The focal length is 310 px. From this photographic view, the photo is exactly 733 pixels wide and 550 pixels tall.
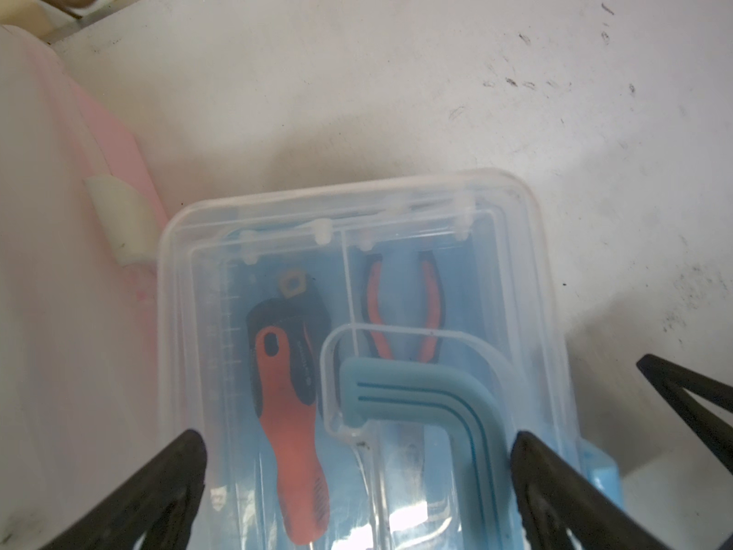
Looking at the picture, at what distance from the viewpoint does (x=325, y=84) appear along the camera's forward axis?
248mm

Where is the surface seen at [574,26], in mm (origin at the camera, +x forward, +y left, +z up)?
(253, -169, 189)

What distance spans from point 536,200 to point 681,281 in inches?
4.54

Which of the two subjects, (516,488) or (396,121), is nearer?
(516,488)

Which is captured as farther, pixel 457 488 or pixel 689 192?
pixel 689 192

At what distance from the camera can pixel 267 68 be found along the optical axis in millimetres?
250

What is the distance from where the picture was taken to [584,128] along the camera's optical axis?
243mm

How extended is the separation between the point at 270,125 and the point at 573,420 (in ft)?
0.995

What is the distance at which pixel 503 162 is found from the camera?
0.239 meters

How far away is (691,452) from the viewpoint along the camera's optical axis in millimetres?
215

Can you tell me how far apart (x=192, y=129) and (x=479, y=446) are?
0.280 metres

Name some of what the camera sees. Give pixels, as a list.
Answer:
- orange screwdriver (287, 405)

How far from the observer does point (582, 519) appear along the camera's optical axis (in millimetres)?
67

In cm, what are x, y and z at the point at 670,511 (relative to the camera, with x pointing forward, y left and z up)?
(21.1, -20.2, -14.8)

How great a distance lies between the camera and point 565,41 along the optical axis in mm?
252

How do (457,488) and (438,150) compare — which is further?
(438,150)

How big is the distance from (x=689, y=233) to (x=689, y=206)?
0.065ft

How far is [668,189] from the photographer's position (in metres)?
0.237
